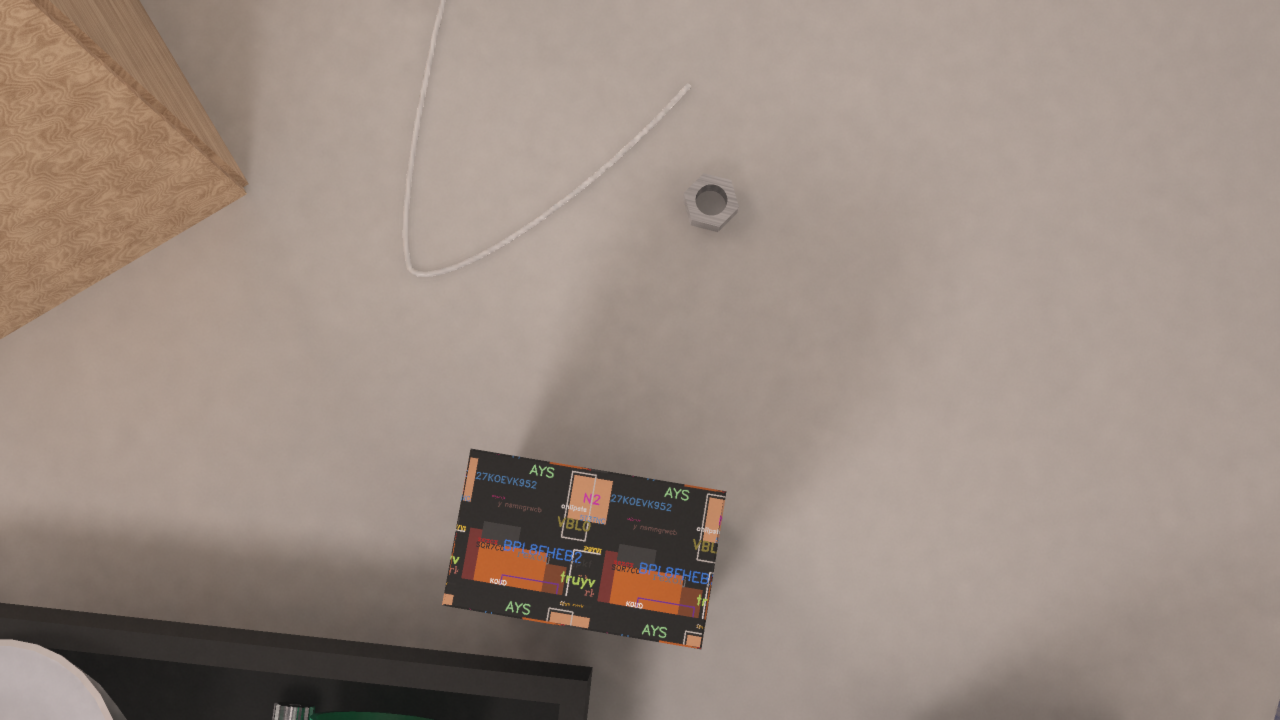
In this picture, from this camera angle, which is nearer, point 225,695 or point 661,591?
point 661,591

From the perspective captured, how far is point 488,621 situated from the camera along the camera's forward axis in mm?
729

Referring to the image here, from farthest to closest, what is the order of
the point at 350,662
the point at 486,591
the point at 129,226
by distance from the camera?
the point at 129,226, the point at 350,662, the point at 486,591

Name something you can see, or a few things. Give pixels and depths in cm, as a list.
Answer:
- box (585,548): 55.8 cm

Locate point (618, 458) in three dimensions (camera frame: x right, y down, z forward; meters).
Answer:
(-0.011, 0.051, 0.739)

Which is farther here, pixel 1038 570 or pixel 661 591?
pixel 1038 570

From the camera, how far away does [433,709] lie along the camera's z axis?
72.0 centimetres

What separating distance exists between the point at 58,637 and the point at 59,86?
0.26m

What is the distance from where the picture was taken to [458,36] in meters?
0.77

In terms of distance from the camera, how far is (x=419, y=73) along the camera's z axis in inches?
30.14

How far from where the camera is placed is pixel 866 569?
73.2cm

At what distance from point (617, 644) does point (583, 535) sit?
18.6 cm

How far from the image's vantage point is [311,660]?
653 mm

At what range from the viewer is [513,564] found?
557 millimetres

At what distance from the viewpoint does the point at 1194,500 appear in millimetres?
737

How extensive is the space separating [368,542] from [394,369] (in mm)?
90

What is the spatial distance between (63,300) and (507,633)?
290mm

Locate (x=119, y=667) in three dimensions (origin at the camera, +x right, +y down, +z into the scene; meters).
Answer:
(-0.263, 0.156, 0.723)
